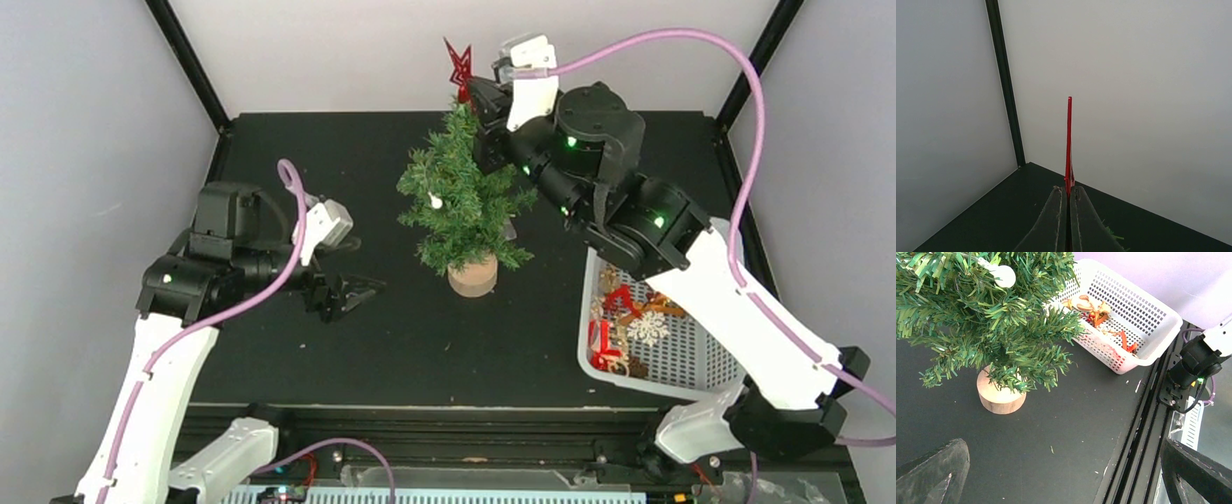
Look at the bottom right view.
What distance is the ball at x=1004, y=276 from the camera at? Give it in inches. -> The depth is 5.8 inches.
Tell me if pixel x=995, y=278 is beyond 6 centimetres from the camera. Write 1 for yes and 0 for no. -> 1
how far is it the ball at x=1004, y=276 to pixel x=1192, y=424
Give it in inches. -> Around 20.8 inches, point to point.
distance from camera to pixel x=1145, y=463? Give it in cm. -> Around 41.6 centimetres.
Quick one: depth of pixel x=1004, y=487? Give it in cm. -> About 34.2 centimetres.
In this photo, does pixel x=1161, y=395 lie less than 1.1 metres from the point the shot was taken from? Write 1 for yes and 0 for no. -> 1
